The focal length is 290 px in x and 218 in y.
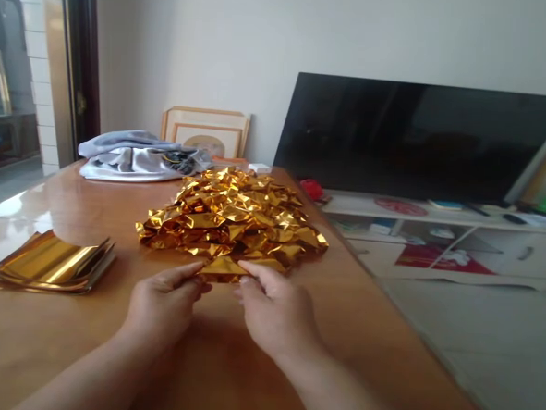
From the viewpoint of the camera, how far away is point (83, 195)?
1391 mm

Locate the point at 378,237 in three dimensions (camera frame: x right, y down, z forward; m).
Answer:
(0.521, 0.215, 1.741)

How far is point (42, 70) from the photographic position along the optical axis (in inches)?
41.94

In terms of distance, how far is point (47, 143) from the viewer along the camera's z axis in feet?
4.222

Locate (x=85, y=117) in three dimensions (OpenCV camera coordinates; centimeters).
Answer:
(-89.8, -55.9, 121.6)

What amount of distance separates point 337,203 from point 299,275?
1.112 meters

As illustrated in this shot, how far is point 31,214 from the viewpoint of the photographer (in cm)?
217.1

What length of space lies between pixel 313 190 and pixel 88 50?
1349 mm

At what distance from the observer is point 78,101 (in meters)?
1.131

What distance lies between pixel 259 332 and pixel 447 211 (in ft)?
5.593

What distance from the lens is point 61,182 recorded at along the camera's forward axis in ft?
4.665

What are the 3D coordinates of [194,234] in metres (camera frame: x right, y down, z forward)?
(-0.143, 0.071, 0.525)

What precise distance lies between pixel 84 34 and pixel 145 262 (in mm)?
1334

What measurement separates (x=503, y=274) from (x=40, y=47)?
281.5cm

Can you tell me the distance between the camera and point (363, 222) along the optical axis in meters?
1.794

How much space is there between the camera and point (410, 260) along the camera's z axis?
1.898 metres

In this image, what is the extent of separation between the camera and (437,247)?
212.3cm
